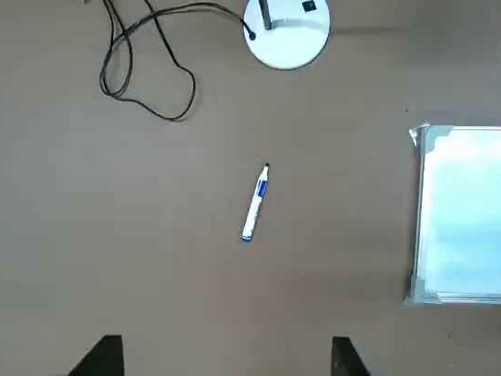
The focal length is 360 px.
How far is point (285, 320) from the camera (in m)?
0.63
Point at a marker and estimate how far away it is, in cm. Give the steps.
Location: (262, 182)
Edges: (245, 241), (267, 163)
Size in pixels = √((267 − 245)² + (241 − 163)²) = 81 px
Actual size ≈ 13.7 cm
Depth = focal length × actual size ÷ size in pixels = 360 × 13.7 ÷ 81 = 60.9 cm
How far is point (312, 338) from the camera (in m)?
0.63
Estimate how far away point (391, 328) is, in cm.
62.3
